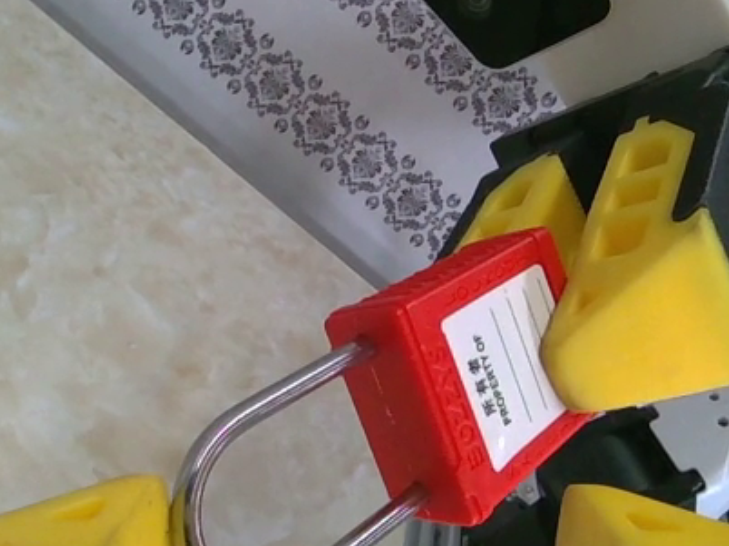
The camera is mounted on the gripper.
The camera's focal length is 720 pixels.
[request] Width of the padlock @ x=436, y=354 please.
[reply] About 1.4 in.
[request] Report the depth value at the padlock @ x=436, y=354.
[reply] About 4.4 in.
